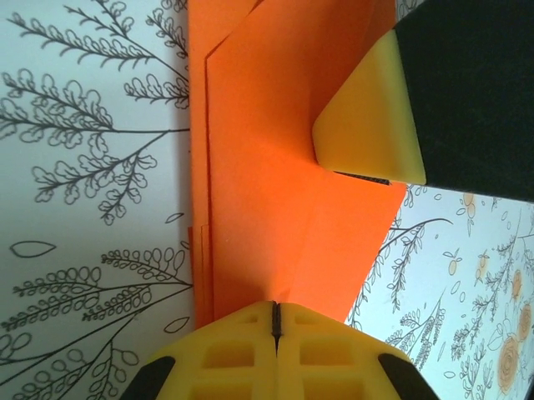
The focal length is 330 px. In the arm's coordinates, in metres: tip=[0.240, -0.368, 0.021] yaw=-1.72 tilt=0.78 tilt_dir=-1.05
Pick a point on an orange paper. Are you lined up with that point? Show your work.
Orange paper: pixel (288, 229)
Where the gripper would land, going straight down: (263, 313)
Offset right in the image ≈ 0.008 m
Offset up in the image ≈ 0.026 m
Image right, in the arm's axes = (cos(yaw), sin(yaw)) = (cos(-1.72), sin(-1.72)) = (-0.149, -0.989)
Image up, in the arm's axes = (-sin(yaw), cos(yaw)) = (0.989, -0.149)
Move = offset right × image right + offset up × image up = 0.008 × (-0.149, -0.989) + 0.026 × (0.989, -0.149) = (0.025, -0.012) m
Goal = tip + move = (0.240, -0.368) + (0.025, -0.012) = (0.265, -0.380) m
Distance to move = √(0.025² + (-0.012)²) = 0.028 m
Lined up (within 0.02 m)? 0.028 ≥ 0.02, so no
